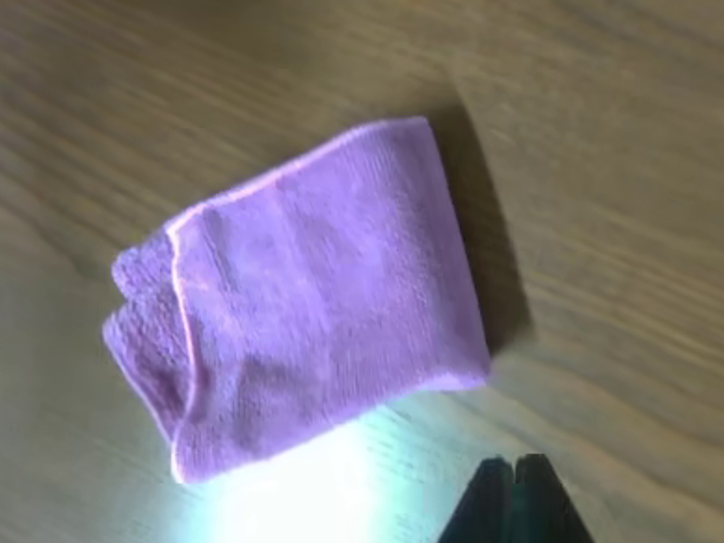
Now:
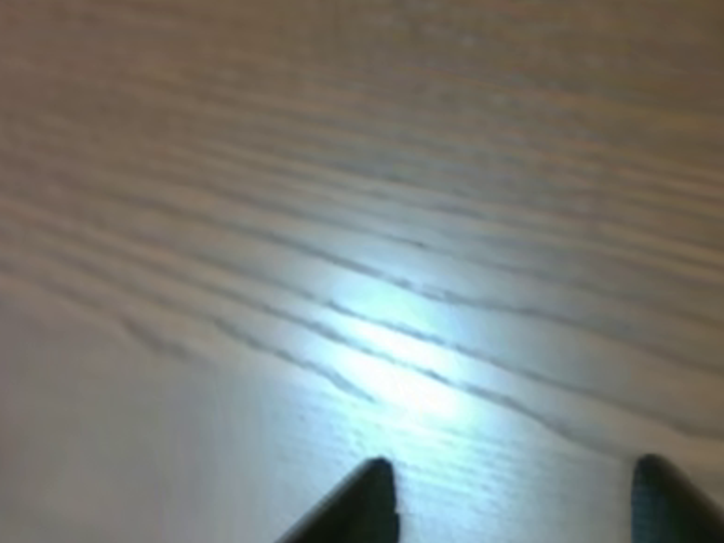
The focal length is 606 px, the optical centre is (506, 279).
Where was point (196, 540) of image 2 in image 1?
[196, 530]
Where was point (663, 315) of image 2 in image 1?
[655, 383]
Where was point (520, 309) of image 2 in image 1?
[549, 360]
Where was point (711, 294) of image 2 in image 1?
[692, 373]
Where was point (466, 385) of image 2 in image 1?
[490, 416]
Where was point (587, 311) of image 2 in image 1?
[599, 370]
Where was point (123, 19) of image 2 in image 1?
[308, 93]
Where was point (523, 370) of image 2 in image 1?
[540, 411]
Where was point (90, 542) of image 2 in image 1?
[83, 520]
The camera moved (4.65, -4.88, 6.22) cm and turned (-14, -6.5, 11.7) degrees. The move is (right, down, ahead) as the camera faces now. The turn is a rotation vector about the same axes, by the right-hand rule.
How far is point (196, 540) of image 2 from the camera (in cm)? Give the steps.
In image 1: (196, 530)
Lens distortion: small
With the camera's turn undone = (196, 530) rotated by (14, 6.5, -11.7) degrees = (333, 407)
Shift in x = 333 - 196 = 137 px
Pixels from centre = 333 - 506 = -173 px
Depth = (focal length * move right - pixels from centre * move ahead) / shift = (606 * 4.65 - (-173) * 6.22) / 137 = (2817.9 - (-1076.06)) / 137 = 3893.96 / 137 = 28.4 cm
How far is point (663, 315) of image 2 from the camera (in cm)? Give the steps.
In image 1: (655, 383)
Lens distortion: small
With the camera's turn undone = (655, 383) rotated by (14, 6.5, -11.7) degrees = (733, 195)
Shift in y = 195 - 315 = -120 px
Pixels from centre = 195 - 279 = -84 px
Depth = (focal length * move down - pixels from centre * move ahead) / shift = (606 * (-4.88) - (-84) * 6.22) / (-120) = (-2957.28 - (-522.48)) / (-120) = -2434.8 / (-120) = 20.3 cm
